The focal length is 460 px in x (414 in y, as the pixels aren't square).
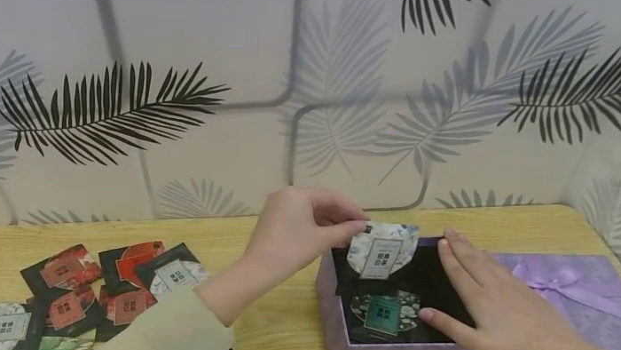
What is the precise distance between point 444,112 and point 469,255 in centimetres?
20.0

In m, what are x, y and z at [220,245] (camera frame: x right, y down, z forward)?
(-0.122, 0.105, 0.608)

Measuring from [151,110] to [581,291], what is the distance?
55.1 centimetres

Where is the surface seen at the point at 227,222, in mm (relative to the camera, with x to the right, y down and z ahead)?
(-120, 77, 657)

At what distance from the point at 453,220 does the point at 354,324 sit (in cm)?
25.1

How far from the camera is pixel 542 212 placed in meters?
0.731

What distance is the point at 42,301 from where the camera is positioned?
0.508 meters

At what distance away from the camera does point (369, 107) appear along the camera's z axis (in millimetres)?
584

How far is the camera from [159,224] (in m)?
0.638

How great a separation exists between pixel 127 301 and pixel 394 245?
0.325 metres

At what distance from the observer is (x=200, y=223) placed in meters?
0.650

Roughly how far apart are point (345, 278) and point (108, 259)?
0.322 metres

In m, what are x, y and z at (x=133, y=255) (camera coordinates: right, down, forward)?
(-0.235, 0.118, 0.579)

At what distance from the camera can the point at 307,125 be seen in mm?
590

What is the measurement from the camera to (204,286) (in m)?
0.352

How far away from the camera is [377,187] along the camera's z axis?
672 millimetres

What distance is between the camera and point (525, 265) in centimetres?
60.2

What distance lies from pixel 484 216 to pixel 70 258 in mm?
587
